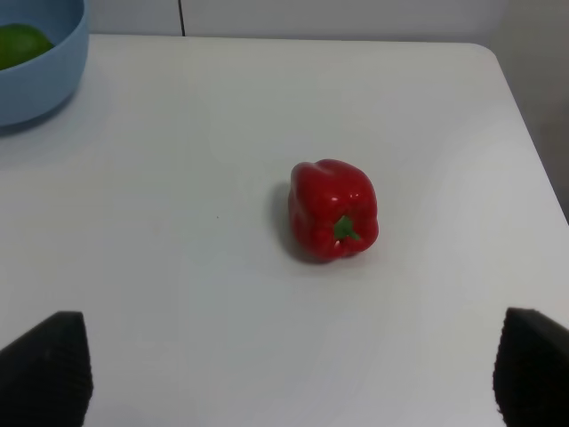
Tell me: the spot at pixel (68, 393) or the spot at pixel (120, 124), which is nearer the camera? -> The spot at pixel (68, 393) sits closer.
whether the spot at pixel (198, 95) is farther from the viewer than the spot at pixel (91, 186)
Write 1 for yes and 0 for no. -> 1
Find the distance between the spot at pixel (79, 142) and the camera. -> About 54 cm from the camera.
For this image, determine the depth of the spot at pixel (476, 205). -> Estimated at 50 cm.
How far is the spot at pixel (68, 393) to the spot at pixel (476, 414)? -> Roughly 34 cm in a straight line.
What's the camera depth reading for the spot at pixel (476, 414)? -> 38 cm.
